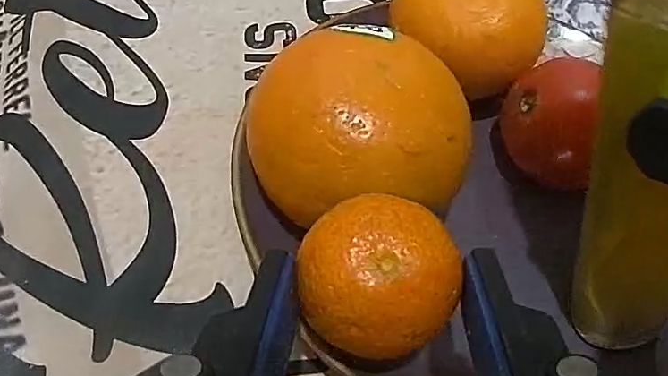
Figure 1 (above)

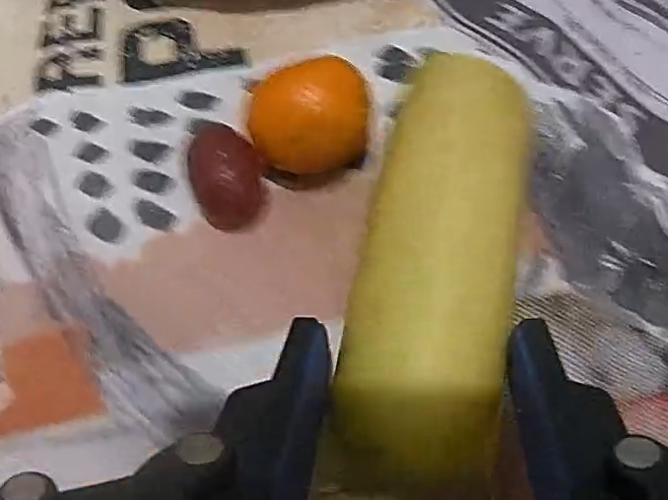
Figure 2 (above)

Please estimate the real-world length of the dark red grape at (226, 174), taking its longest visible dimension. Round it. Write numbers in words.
three centimetres
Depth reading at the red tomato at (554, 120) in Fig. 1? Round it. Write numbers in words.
eighteen centimetres
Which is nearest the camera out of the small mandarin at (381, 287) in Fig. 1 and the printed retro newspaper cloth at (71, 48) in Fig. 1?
the small mandarin
